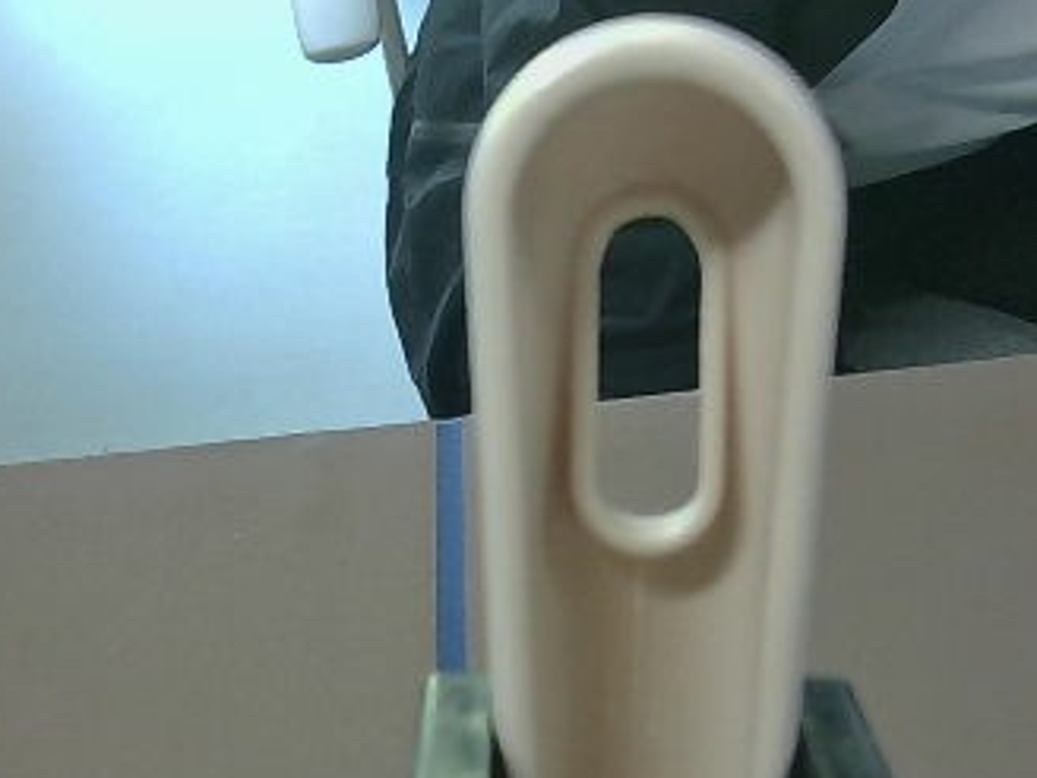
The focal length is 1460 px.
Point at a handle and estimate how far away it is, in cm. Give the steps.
Pixel: (643, 630)
Endpoints: (485, 607), (804, 607)
Size in pixels = 804 − 485 = 319 px
Real size ≈ 3.0 cm
Depth = focal length × real size / size in pixels = 1460 × 3.0 / 319 = 13.7 cm
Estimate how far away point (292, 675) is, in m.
0.487
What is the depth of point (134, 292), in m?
1.573
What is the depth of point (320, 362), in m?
1.471
